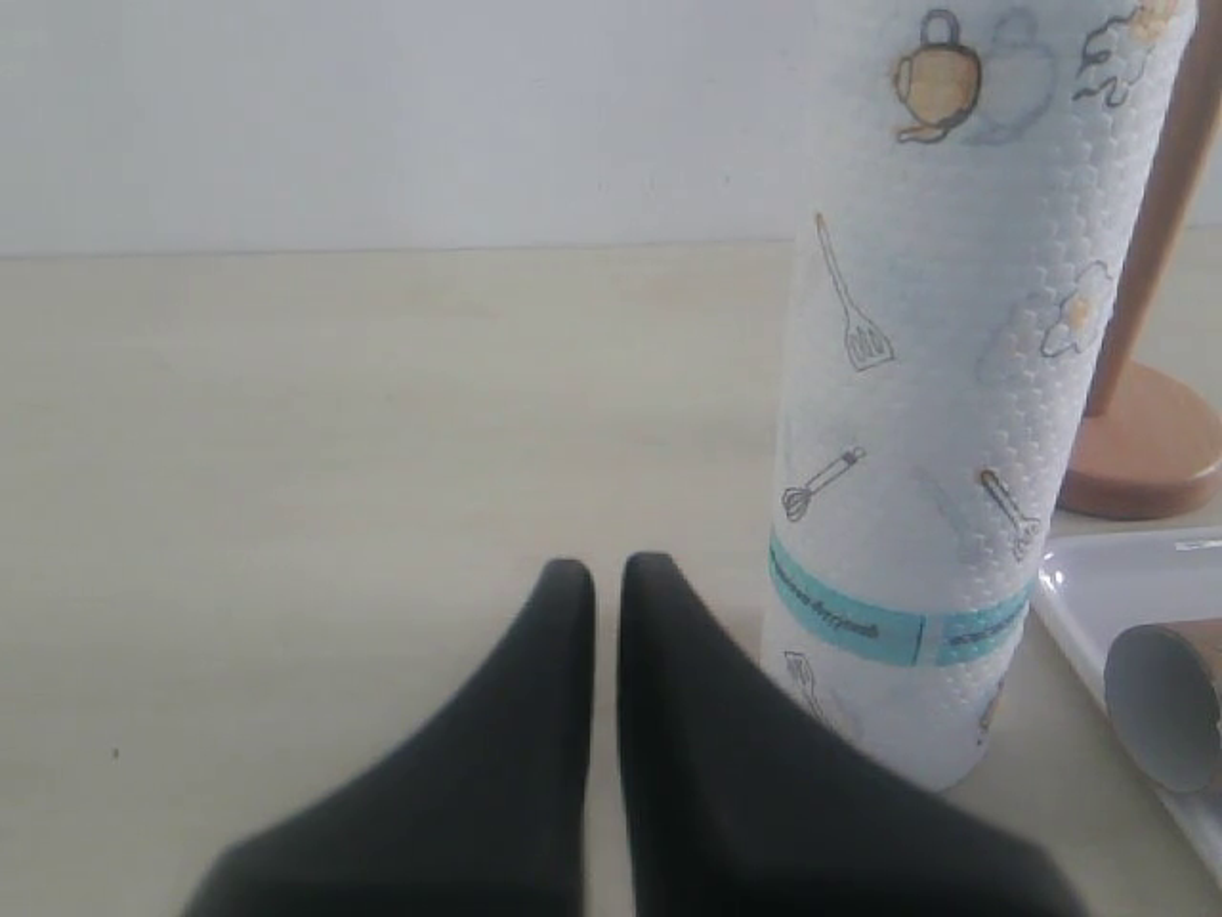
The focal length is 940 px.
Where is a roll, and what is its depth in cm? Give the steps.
Position in the image: (957, 423)
Edge pixels: (788, 317), (1086, 402)
Size in the image = sqrt((1086 - 788)^2 + (402 - 317)^2) = 310 px
True size: about 7.5 cm
Depth = focal length * true size / size in the image = 940 * 7.5 / 310 = 22.7 cm
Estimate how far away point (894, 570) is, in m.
0.254
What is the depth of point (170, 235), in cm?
64.3
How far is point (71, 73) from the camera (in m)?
0.580
